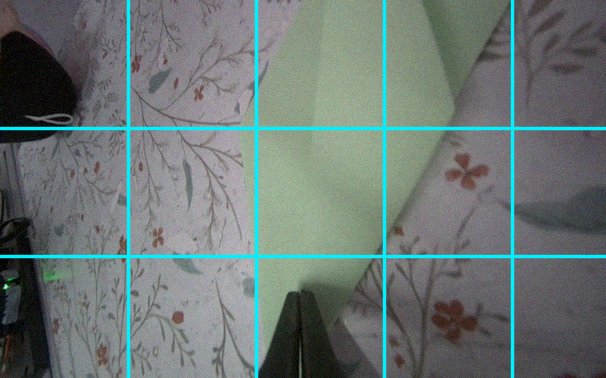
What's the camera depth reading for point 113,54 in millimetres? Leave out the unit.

232

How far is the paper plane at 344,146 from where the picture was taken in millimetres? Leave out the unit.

95

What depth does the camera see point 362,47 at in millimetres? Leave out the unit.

97

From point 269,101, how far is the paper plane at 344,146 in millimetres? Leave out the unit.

54

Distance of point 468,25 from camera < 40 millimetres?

no

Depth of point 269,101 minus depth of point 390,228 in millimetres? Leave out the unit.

35

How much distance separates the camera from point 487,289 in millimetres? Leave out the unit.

72

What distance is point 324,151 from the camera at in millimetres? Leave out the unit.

99

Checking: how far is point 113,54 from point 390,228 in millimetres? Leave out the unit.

320

